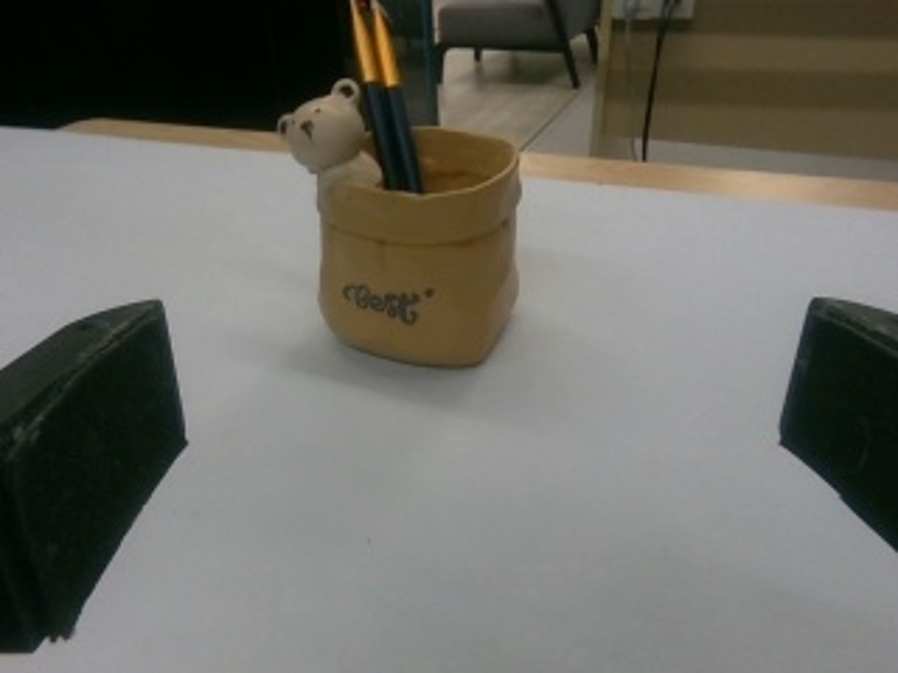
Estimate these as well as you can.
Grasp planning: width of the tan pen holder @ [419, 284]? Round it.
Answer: 7 cm
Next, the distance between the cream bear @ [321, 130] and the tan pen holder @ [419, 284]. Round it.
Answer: 6 cm
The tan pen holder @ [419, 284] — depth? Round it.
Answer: 22 cm
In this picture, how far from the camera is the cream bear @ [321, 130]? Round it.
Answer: 21 cm
